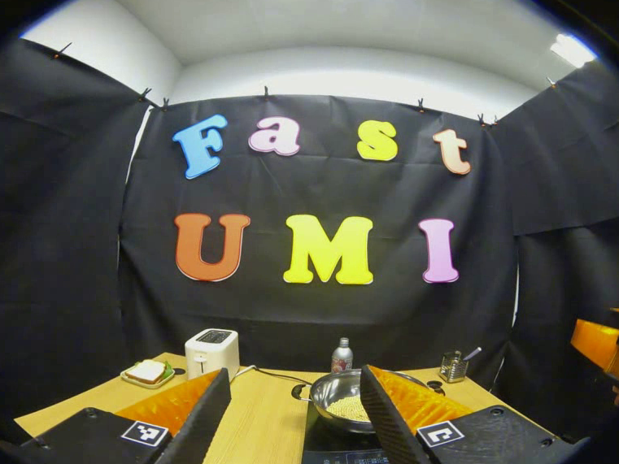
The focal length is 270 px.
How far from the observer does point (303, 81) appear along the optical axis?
127.9 centimetres

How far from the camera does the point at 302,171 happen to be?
40.78 inches

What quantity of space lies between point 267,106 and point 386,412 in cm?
131.0

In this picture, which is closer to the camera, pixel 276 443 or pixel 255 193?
pixel 276 443

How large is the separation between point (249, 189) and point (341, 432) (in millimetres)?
947

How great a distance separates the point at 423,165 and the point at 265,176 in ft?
2.269

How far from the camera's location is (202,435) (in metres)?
0.070

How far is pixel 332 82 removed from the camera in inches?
49.49

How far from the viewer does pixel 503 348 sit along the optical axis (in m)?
0.769

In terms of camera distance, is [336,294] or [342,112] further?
[342,112]

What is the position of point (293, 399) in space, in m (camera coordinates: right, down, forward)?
(-0.039, 0.480, 0.532)

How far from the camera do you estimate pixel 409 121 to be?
115.1 centimetres

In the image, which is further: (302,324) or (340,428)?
(302,324)

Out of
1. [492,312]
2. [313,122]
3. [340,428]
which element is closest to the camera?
[340,428]

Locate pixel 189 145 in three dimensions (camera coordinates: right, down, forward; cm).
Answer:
(-52.7, -45.8, 102.4)

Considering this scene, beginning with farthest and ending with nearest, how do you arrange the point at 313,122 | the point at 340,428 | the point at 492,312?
1. the point at 313,122
2. the point at 492,312
3. the point at 340,428

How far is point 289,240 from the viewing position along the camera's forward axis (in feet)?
3.174

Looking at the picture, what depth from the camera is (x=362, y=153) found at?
1079mm

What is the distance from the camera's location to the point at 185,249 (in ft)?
3.001

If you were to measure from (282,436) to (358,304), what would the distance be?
63.3 cm

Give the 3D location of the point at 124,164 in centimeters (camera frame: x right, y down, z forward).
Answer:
(-81.3, -37.0, 90.8)

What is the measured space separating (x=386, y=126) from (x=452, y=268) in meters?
0.796

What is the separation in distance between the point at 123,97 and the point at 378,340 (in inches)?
67.78
